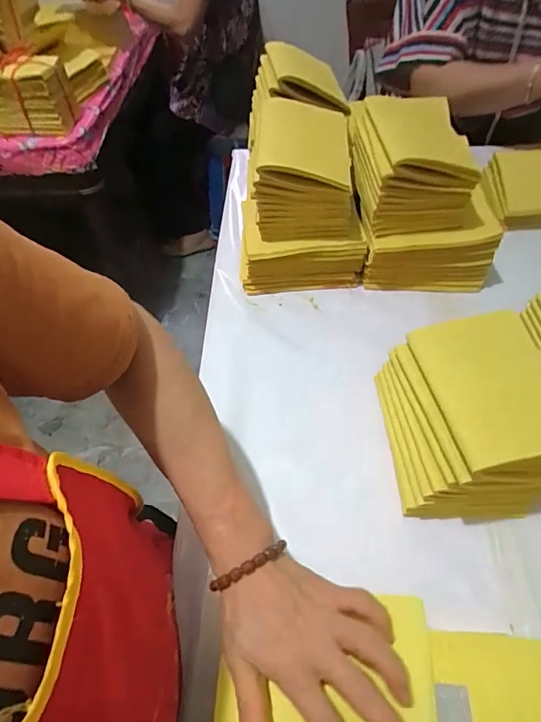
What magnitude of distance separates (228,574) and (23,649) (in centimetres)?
16.6

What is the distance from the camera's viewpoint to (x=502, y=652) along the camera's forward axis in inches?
11.58

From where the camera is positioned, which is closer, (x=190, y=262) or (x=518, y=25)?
(x=518, y=25)

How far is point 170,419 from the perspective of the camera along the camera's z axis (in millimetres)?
310

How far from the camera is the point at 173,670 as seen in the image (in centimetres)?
28.1

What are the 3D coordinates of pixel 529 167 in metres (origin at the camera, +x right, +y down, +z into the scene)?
(0.404, -0.303, 0.668)

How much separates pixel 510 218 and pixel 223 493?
2.015 feet

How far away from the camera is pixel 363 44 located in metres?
1.179

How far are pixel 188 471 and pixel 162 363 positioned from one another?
8.1 cm

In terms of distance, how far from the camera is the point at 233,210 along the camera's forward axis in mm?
778

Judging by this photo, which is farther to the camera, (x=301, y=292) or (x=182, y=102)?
(x=182, y=102)

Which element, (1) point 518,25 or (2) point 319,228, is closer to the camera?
(2) point 319,228

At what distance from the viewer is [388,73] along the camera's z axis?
0.924 meters

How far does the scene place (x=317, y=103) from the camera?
611mm

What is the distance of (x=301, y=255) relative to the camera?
22.37 inches

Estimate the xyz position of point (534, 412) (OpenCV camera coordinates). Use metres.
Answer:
(0.221, 0.043, 0.358)

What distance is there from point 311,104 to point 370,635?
0.618 meters

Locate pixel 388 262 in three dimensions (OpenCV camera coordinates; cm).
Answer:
(16.0, -13.3, 58.0)

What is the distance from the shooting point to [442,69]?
0.783 m

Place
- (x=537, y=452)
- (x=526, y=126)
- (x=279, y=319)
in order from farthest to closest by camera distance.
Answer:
(x=526, y=126)
(x=279, y=319)
(x=537, y=452)

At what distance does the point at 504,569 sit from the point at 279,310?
15.25 inches

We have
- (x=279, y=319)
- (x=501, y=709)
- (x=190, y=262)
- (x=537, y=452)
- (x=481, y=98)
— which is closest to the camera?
(x=501, y=709)

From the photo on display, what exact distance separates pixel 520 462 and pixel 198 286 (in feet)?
5.710
